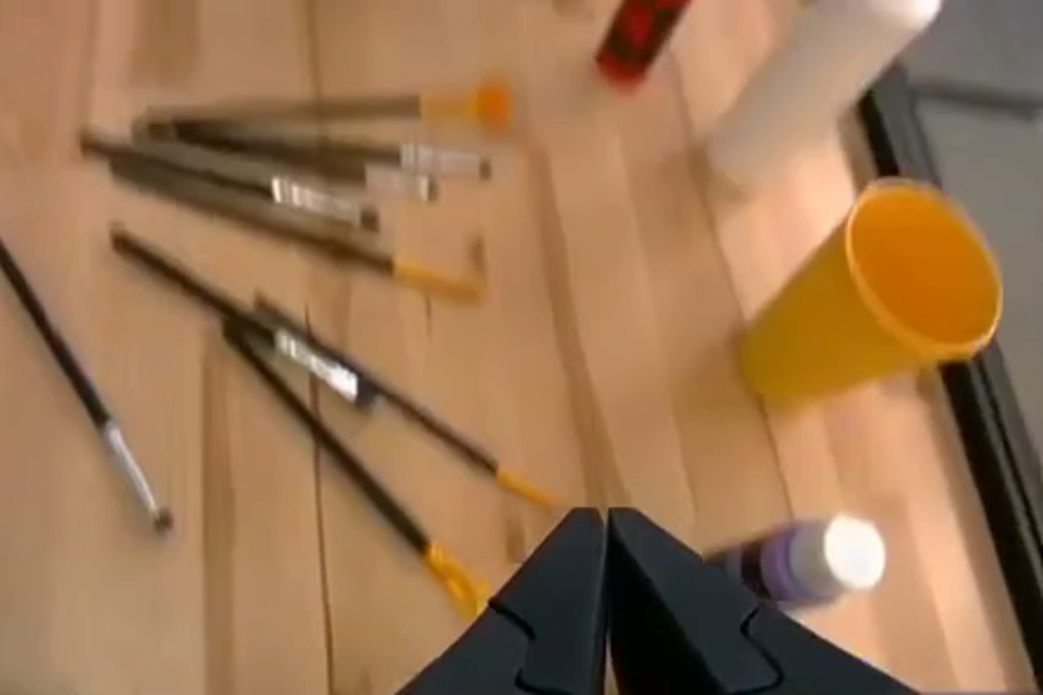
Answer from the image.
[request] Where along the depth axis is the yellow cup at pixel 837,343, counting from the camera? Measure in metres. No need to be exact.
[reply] 0.35m
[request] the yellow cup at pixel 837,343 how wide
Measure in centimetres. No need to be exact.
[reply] 7cm
